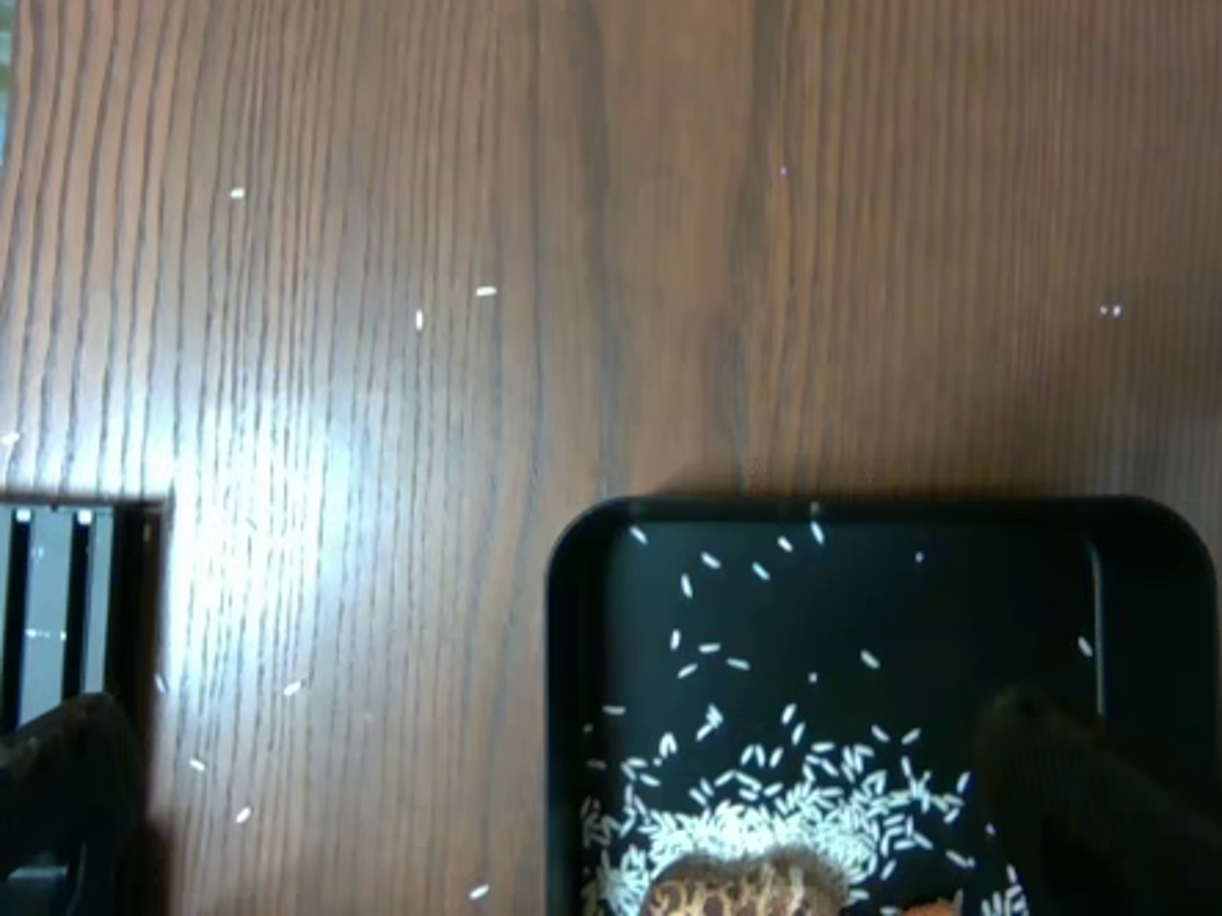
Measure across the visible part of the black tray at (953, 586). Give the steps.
Physical size ≈ 18.9 cm
Edge pixels: (547, 706), (1215, 706)
Size in the image = 1215 − 547 = 668 px
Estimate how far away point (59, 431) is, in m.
0.302
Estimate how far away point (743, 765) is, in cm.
28.6
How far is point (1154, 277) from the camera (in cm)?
29.1
